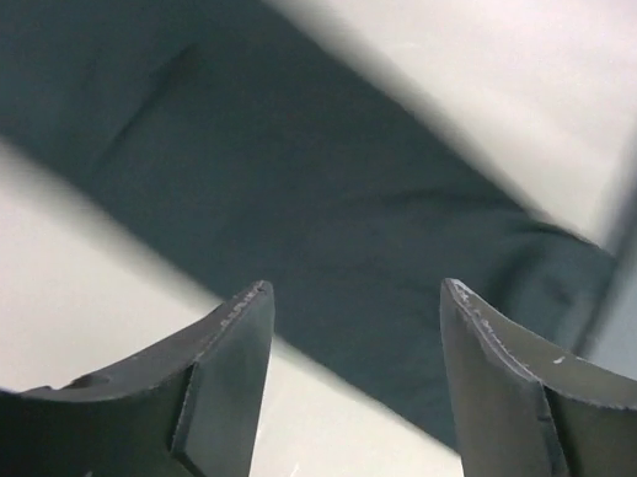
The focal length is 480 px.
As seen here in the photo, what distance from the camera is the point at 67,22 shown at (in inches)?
14.67

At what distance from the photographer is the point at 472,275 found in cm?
40.3

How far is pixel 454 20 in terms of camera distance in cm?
40.8

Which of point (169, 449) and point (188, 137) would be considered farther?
point (188, 137)

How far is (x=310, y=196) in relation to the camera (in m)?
0.40

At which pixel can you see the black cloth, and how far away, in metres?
[321,178], 0.398 metres

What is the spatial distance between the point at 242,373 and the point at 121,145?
32.4 centimetres

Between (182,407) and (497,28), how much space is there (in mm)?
435

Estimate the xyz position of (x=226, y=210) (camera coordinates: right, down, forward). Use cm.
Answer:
(-7.3, -2.3, 39.4)

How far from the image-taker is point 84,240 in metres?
0.39

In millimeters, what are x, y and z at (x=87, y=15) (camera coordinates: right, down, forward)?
(-177, -172, 375)

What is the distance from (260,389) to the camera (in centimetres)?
13.2

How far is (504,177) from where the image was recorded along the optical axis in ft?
1.34

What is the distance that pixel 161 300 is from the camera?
1.292ft

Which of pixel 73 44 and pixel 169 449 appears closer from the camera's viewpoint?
pixel 169 449

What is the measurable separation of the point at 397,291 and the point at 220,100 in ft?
0.70

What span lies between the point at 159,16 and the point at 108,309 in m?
0.23
